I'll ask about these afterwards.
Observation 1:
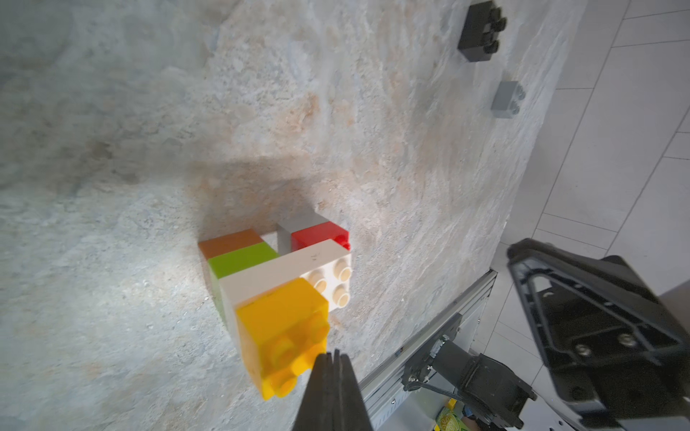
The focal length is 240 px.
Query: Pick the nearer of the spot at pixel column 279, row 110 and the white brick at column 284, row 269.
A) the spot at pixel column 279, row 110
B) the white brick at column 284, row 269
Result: B
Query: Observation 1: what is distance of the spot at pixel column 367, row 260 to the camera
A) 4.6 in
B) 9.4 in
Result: B
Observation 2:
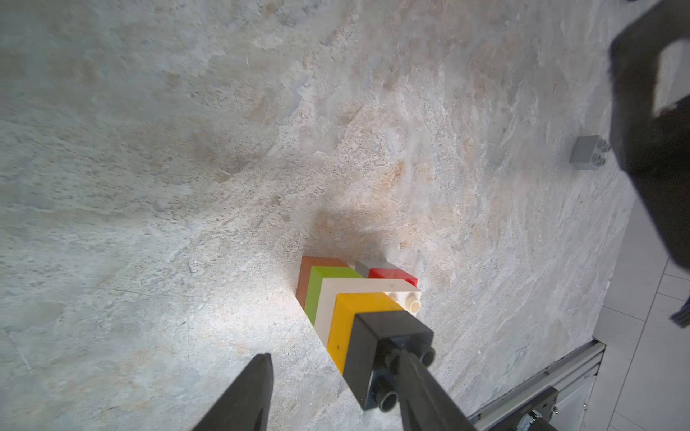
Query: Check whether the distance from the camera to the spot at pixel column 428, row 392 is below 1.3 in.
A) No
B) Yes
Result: A
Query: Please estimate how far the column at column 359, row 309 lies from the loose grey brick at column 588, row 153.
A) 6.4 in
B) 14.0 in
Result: B
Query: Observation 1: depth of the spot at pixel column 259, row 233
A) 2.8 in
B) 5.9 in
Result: B
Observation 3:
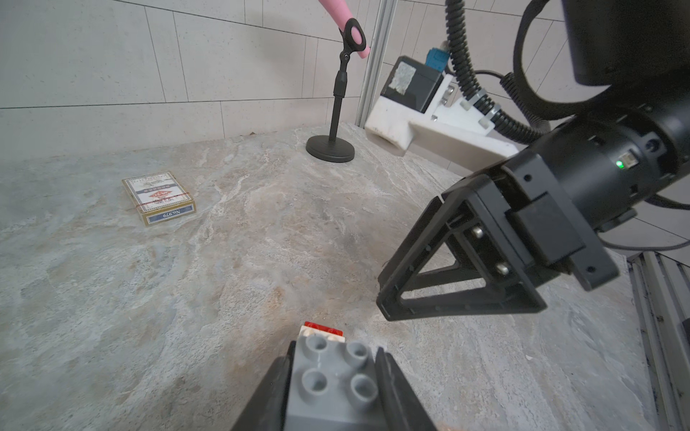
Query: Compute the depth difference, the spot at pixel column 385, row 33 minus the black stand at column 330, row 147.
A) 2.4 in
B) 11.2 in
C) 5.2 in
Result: C
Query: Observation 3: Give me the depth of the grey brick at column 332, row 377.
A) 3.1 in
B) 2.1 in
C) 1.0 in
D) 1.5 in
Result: A
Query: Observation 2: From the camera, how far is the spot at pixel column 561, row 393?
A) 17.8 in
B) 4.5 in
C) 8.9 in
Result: A
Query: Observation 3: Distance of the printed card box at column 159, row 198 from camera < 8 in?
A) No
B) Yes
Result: A
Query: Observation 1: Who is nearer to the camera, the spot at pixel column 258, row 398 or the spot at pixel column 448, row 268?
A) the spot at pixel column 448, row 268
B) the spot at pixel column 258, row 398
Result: B
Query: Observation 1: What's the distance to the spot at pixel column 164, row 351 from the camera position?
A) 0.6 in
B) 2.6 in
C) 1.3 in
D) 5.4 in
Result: D
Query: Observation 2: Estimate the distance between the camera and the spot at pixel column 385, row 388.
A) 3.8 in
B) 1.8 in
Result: A
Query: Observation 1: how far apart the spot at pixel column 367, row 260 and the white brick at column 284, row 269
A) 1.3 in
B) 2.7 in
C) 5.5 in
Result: C
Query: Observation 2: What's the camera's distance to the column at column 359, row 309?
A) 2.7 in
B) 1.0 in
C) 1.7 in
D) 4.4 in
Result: D
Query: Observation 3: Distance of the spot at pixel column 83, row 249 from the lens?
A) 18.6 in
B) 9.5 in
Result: B
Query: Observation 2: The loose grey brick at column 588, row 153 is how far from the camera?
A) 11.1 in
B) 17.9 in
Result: A
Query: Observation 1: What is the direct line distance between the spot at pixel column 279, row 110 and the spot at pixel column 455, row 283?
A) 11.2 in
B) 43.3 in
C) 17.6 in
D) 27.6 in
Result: C
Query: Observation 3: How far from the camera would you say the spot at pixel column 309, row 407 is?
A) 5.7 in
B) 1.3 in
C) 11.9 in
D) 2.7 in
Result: D
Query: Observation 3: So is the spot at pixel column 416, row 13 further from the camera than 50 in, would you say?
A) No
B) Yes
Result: A
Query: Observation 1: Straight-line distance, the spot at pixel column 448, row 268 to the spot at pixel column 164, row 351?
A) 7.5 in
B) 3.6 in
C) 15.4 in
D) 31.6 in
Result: C
